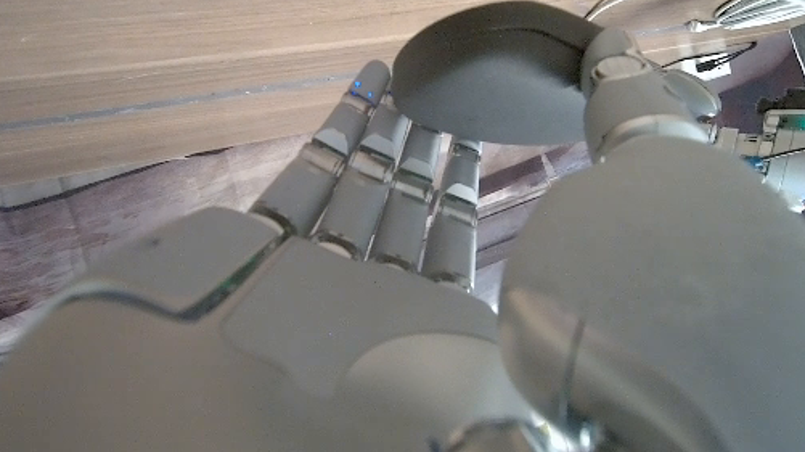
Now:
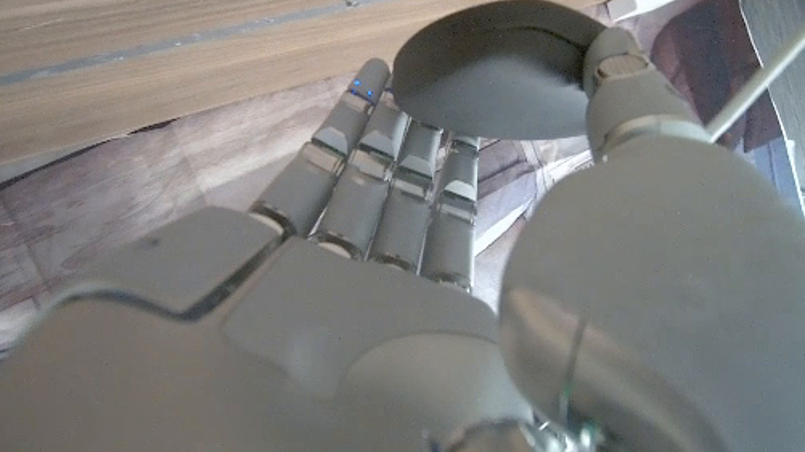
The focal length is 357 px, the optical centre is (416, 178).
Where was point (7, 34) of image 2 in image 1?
[111, 82]
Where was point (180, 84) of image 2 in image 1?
[240, 121]
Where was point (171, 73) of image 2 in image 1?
[235, 113]
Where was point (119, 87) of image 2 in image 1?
[189, 122]
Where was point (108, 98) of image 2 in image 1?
[177, 130]
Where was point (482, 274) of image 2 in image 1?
hidden
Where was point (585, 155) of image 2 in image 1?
hidden
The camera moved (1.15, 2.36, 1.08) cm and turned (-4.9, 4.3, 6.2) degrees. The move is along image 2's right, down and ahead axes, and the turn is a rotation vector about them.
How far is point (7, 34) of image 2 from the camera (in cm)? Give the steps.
Same point in image 1: (111, 82)
Lens distortion: small, but non-square pixels can throw off triangulation
Depth by eye ~ 22.4 cm
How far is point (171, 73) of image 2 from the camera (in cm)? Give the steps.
Same point in image 1: (235, 113)
Lens distortion: small, but non-square pixels can throw off triangulation
Depth by eye ~ 36.9 cm
